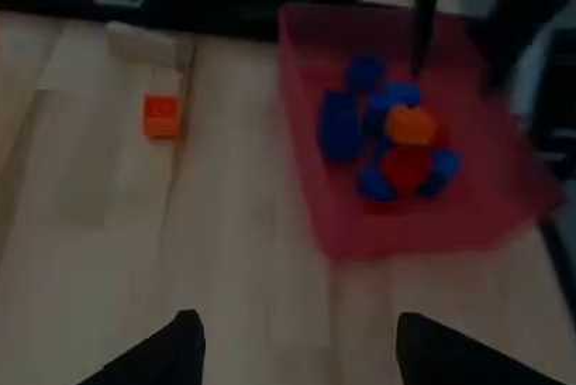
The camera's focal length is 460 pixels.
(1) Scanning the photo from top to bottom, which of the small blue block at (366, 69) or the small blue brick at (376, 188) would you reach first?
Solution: The small blue block.
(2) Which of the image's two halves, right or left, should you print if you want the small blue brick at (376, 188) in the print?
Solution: Right.
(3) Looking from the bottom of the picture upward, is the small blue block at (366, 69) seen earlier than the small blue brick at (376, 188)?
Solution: No.
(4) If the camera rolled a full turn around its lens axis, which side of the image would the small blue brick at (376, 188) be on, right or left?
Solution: Right.
